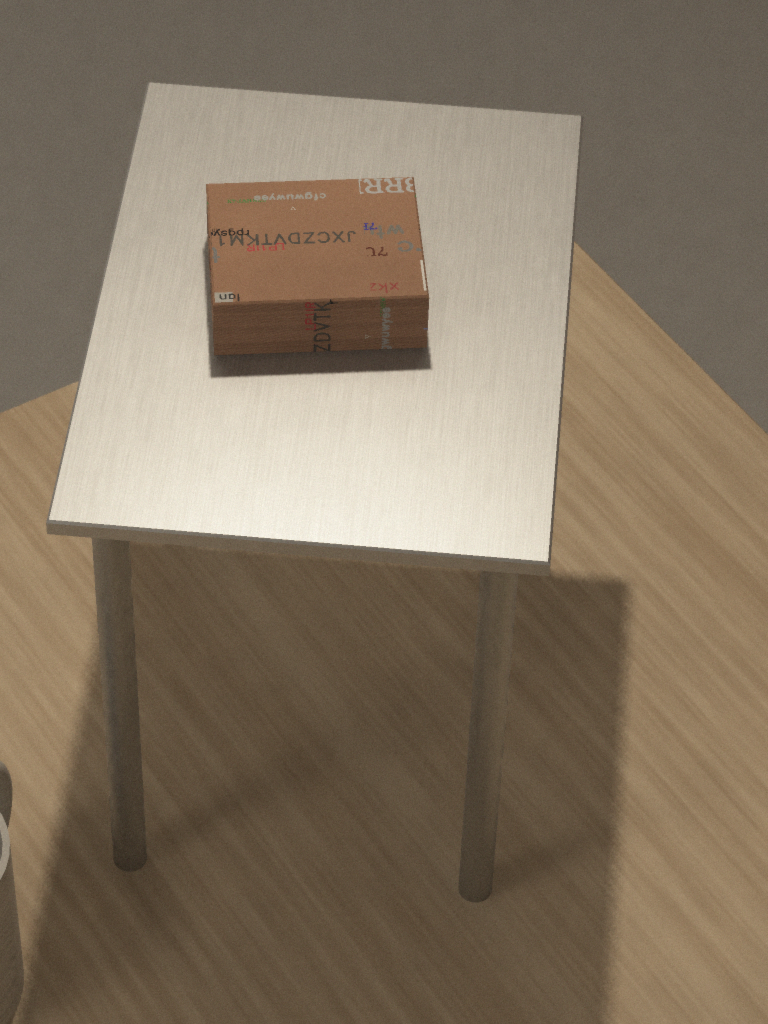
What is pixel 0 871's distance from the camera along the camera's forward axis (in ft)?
3.977

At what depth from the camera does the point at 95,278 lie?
2697mm

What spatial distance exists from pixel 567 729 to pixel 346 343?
10.53 inches

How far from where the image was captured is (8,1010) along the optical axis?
1.268 m

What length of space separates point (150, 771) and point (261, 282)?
276mm

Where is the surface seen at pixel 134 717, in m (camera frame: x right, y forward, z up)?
(-0.103, 1.255, -0.085)

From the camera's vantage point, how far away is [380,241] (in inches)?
47.57

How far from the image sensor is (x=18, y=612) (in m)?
1.428

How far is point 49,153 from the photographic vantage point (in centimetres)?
281.2

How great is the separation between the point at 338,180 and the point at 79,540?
11.81 inches

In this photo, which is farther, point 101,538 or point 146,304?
point 146,304

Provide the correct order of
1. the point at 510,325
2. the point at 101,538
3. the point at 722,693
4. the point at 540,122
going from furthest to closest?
the point at 722,693 → the point at 540,122 → the point at 510,325 → the point at 101,538

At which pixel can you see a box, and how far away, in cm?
(316,266), 119.7 cm

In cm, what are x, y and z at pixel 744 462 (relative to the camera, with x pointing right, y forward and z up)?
(17.8, 150.7, 2.4)

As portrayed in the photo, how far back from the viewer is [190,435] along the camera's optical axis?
117.2 cm

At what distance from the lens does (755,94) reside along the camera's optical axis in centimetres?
289.5

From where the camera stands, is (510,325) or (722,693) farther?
(722,693)

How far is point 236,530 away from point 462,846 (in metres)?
0.229
